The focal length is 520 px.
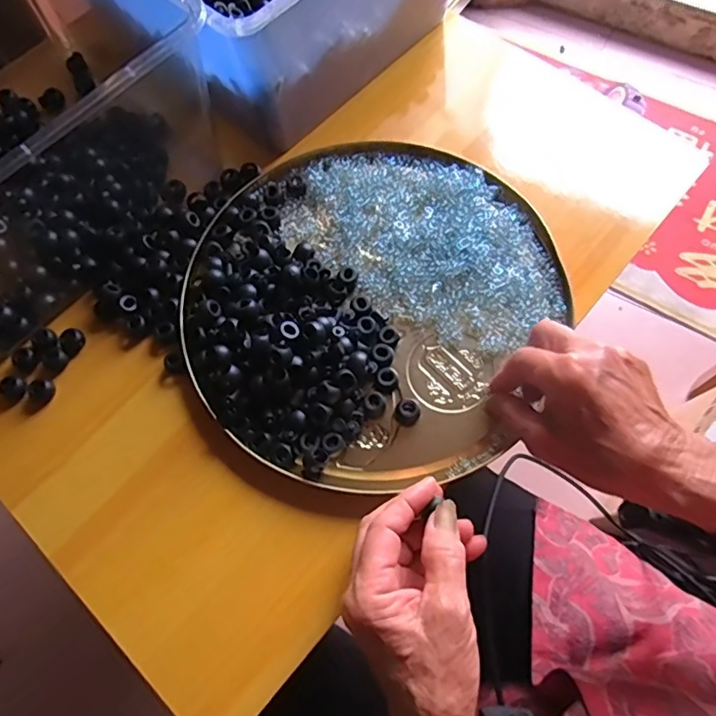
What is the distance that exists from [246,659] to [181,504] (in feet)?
0.360

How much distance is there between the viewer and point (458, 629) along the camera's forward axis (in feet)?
0.877

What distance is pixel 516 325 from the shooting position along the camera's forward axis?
1.311ft

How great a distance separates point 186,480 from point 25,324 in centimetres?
18.0

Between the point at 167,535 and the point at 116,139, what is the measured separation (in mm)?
343

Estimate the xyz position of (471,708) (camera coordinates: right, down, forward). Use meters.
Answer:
(0.057, 0.176, 0.262)

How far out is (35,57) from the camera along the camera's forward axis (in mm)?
535

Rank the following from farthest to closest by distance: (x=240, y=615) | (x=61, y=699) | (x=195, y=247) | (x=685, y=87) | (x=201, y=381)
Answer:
(x=685, y=87) > (x=61, y=699) > (x=195, y=247) > (x=201, y=381) > (x=240, y=615)

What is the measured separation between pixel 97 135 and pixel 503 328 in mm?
387

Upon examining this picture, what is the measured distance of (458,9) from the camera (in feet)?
4.054

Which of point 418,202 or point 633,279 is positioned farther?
point 633,279

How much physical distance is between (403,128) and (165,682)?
1.882 feet

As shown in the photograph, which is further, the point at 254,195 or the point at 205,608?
the point at 254,195

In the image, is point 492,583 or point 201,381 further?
point 492,583

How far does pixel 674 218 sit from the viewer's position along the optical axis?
1037mm

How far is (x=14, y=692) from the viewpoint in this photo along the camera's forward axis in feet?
2.779

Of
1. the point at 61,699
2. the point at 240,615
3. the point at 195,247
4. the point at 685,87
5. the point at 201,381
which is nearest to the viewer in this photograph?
the point at 240,615

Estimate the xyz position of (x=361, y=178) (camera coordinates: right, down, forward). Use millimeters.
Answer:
(3, -155, 449)

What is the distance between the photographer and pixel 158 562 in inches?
14.08

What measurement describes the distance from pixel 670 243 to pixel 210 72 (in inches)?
36.69

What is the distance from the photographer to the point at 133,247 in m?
0.426

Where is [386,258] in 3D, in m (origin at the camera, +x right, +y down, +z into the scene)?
(0.023, -0.080, 0.421)

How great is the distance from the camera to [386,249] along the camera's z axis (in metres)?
0.423
